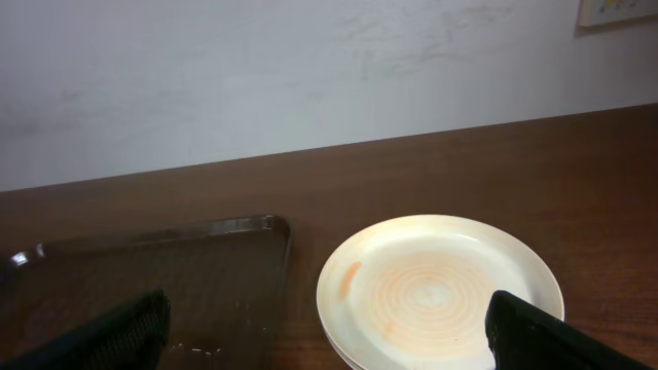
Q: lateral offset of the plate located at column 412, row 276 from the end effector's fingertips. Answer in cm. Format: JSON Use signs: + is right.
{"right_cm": 7.8}
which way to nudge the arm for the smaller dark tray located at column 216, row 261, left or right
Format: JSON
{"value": "left"}
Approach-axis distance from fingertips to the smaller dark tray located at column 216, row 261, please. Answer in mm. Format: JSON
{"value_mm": 243}
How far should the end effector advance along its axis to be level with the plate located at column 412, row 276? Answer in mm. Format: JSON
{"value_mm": 171}
